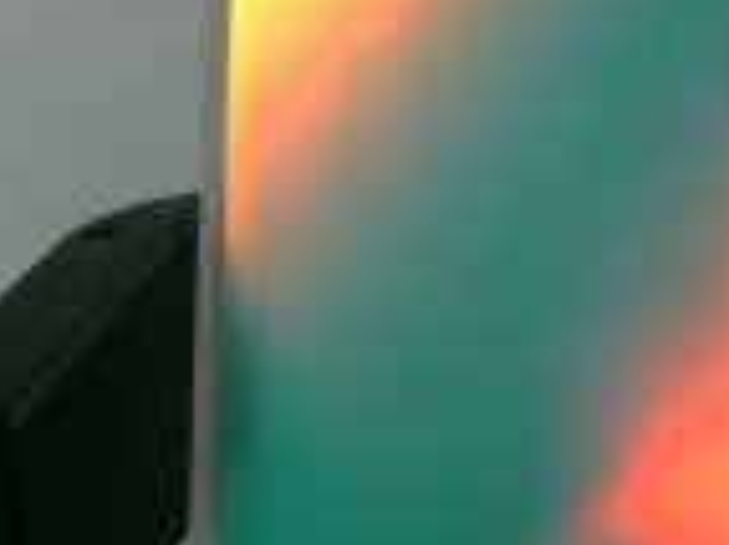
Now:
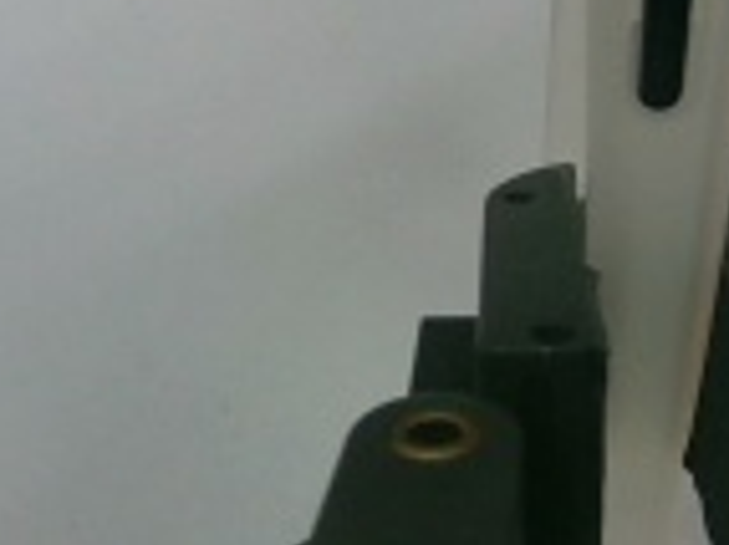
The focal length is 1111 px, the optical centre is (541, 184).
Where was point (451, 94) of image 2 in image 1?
hidden
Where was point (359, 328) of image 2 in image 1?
hidden
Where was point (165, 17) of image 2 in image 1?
out of view
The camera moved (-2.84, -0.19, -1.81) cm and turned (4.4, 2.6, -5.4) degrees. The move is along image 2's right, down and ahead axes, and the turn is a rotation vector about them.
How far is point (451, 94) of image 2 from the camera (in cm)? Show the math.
Same point in image 1: hidden, so can't triangulate
Estimated depth ≈ 24.9 cm
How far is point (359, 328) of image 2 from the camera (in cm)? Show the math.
Same point in image 1: hidden, so can't triangulate
Estimated depth ≈ 21.0 cm
